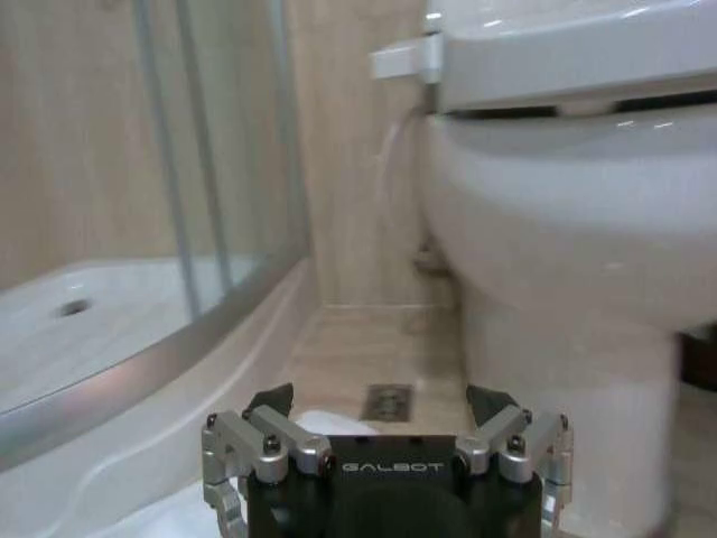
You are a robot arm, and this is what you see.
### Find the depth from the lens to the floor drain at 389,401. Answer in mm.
797

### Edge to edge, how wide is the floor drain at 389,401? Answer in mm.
103

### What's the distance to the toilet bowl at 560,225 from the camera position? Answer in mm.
330

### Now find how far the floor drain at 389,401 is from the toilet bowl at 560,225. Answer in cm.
54.1

